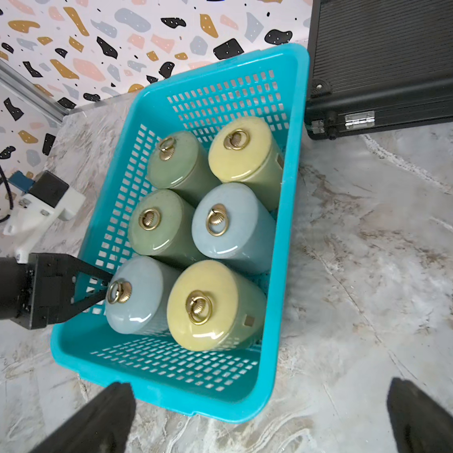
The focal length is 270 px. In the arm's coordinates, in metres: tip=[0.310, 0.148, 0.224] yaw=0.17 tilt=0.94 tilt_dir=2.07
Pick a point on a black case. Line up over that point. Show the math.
Black case: at (411, 63)
Spot straight below the gripper: (348, 377)
Error right in the picture ≈ 0.105 m
Error up in the picture ≈ 0.283 m
Picture right, in the arm's axes = (cos(yaw), sin(yaw)) = (cos(0.17), sin(0.17)) = (0.986, 0.169)
Picture up, in the arm's axes = (-sin(yaw), cos(yaw)) = (-0.169, 0.986)
Move = error right × picture right + error up × picture up = 0.105 × (0.986, 0.169) + 0.283 × (-0.169, 0.986) = (0.056, 0.297) m
Goal = tip + move = (0.310, 0.148) + (0.056, 0.297) = (0.366, 0.445) m
Distance to move = √(0.056² + 0.297²) = 0.302 m
Lined up before the move (within 0.02 m)? 0.302 ≥ 0.02, so no
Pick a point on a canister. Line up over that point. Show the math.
Canister: at (215, 311)
Spot straight below the gripper: (348, 377)
Error right in the picture ≈ -0.094 m
Error up in the picture ≈ 0.051 m
Picture right, in the arm's axes = (cos(yaw), sin(yaw)) = (cos(0.17), sin(0.17)) = (0.986, 0.169)
Picture up, in the arm's axes = (-sin(yaw), cos(yaw)) = (-0.169, 0.986)
Move = error right × picture right + error up × picture up = -0.094 × (0.986, 0.169) + 0.051 × (-0.169, 0.986) = (-0.101, 0.034) m
Goal = tip + move = (0.310, 0.148) + (-0.101, 0.034) = (0.209, 0.182) m
Distance to move = √((-0.101)² + 0.034²) = 0.107 m
Lined up before the move (within 0.02 m)? 0.107 ≥ 0.02, so no
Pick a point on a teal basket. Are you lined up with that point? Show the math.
Teal basket: at (218, 385)
Spot straight below the gripper: (348, 377)
Error right in the picture ≈ -0.092 m
Error up in the picture ≈ -0.005 m
Picture right, in the arm's axes = (cos(yaw), sin(yaw)) = (cos(0.17), sin(0.17)) = (0.986, 0.169)
Picture up, in the arm's axes = (-sin(yaw), cos(yaw)) = (-0.169, 0.986)
Move = error right × picture right + error up × picture up = -0.092 × (0.986, 0.169) + (-0.005) × (-0.169, 0.986) = (-0.090, -0.020) m
Goal = tip + move = (0.310, 0.148) + (-0.090, -0.020) = (0.220, 0.128) m
Distance to move = √((-0.090)² + (-0.020)²) = 0.092 m
Lined up (within 0.02 m)? 0.092 ≥ 0.02, so no
